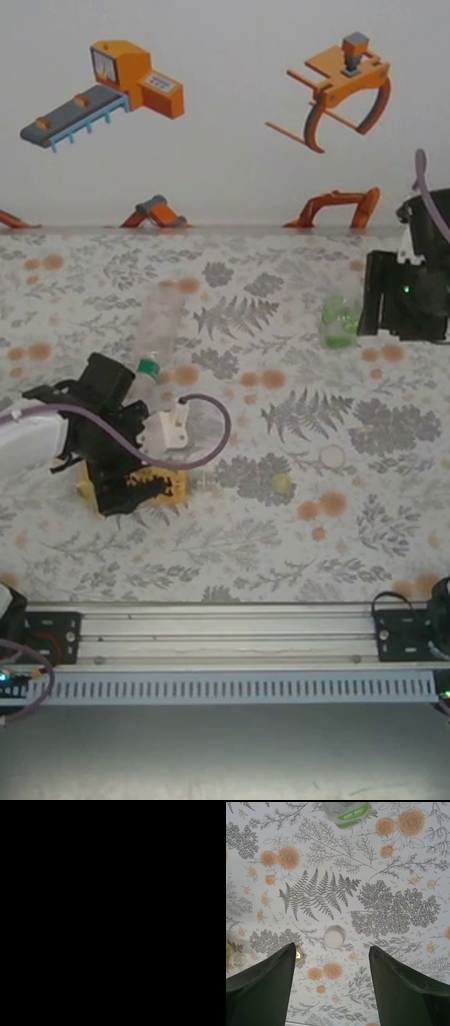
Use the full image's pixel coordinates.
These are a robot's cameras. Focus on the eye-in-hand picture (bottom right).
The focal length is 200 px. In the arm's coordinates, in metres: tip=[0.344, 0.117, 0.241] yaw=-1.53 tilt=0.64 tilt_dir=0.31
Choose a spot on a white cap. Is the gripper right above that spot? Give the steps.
White cap: pixel (334, 936)
Spot straight below the gripper: (357, 902)
Error right in the picture: about -0.041 m
Error up in the picture: about -0.064 m
Picture right, in the arm's axes = (cos(yaw), sin(yaw)) = (cos(-1.53), sin(-1.53)) = (0.041, -0.999)
Picture up, in the arm's axes = (-sin(yaw), cos(yaw)) = (0.999, 0.041)
Move = error right * picture right + error up * picture up = -0.041 * (0.041, -0.999) + (-0.064) * (0.999, 0.041) = (-0.066, 0.038) m
New position = tip + move = (0.344, 0.117) + (-0.066, 0.038) = (0.278, 0.155) m
Length of the move = sqrt((-0.066)^2 + 0.038^2) = 0.076 m
Lined up (within 0.02 m)? 0.076 >= 0.02, so no
